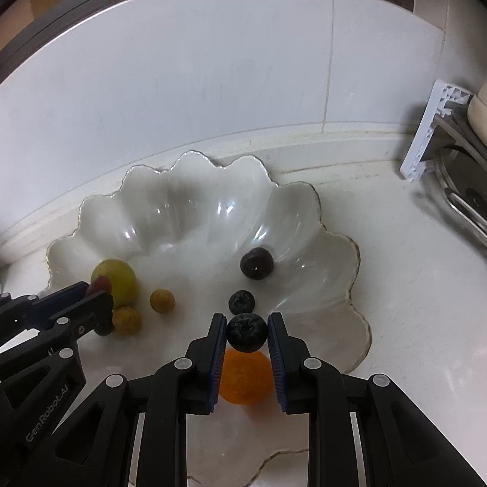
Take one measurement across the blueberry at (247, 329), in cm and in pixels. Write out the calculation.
True span ≈ 2.1 cm
Edge pixels: (247, 312), (247, 352)
Span in pixels = 352 - 312 = 40 px
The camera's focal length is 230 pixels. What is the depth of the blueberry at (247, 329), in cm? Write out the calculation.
Distance from the camera = focal length × true span / span in pixels = 230 × 2.1 / 40 = 12.1 cm
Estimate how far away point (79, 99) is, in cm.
13.9
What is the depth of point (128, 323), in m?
0.178
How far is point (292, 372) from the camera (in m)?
0.074
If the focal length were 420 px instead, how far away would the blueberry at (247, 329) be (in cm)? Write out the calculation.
Distance from the camera = focal length × true span / span in pixels = 420 × 2.1 / 40 = 22.1 cm
